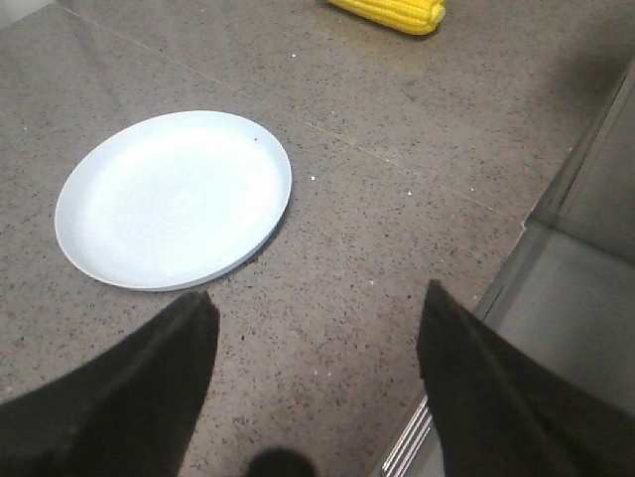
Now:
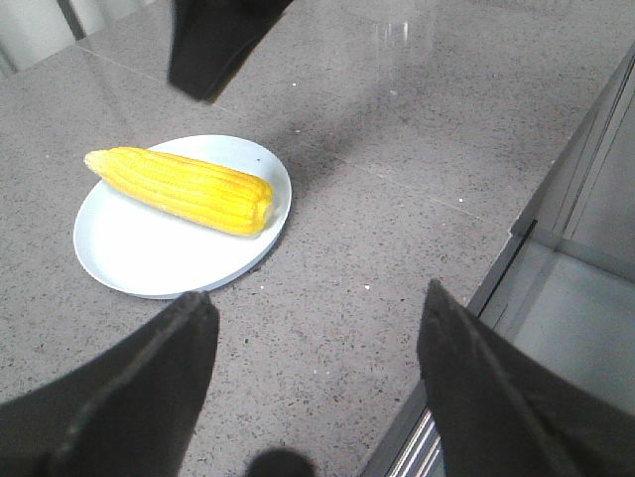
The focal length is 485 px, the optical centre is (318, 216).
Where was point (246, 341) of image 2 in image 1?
[242, 338]
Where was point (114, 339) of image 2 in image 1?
[100, 334]
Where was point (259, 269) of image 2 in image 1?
[256, 260]
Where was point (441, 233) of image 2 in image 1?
[450, 224]
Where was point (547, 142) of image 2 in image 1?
[563, 127]
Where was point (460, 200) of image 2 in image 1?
[472, 189]
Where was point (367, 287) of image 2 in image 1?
[372, 282]
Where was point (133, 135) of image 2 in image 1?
[119, 107]
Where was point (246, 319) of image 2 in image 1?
[242, 315]
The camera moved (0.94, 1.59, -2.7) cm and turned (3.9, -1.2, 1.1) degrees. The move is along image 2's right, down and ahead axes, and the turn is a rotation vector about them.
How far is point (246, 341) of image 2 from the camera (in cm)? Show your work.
In image 1: (242, 338)
Lens distortion: small
With the camera's turn undone = (242, 338) rotated by (-3.9, 1.2, -1.1) degrees = (254, 375)
Disparity in y = 375 - 341 = 34 px
Pixels from centre = 375 - 216 = 159 px
Depth = (focal length × move down - pixels from centre × move ahead) / disparity = (485 × 1.59 - 159 × (-2.7)) / 34 = (771.15 - (-429.3)) / 34 = 1200.45 / 34 = 35.3 cm
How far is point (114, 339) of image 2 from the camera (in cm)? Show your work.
In image 1: (100, 334)
Lens distortion: small
With the camera's turn undone = (100, 334) rotated by (-3.9, 1.2, -1.1) degrees = (111, 372)
Disparity in y = 372 - 339 = 33 px
Pixels from centre = 372 - 216 = 156 px
Depth = (focal length × move down - pixels from centre × move ahead) / disparity = (485 × 1.59 - 156 × (-2.7)) / 33 = (771.15 - (-421.2)) / 33 = 1192.35 / 33 = 36.1 cm
